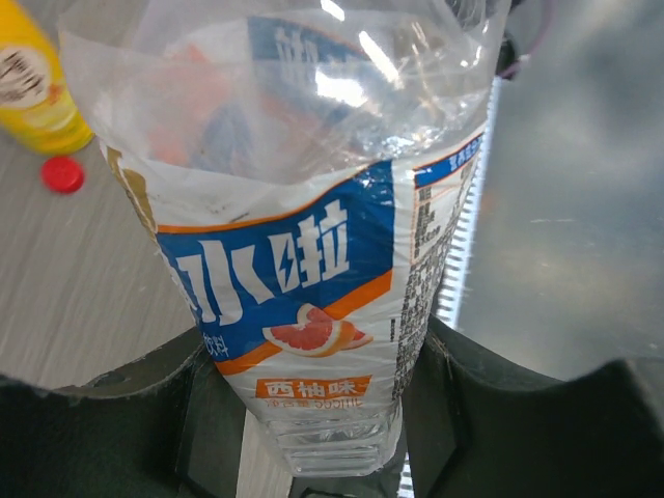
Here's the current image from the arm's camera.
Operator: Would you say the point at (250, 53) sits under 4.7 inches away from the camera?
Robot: yes
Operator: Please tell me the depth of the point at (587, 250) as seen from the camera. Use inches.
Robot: 18.8 inches
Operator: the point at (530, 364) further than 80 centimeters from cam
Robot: no
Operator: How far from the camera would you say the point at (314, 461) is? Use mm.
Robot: 140 millimeters
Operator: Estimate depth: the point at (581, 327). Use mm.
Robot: 458 millimeters
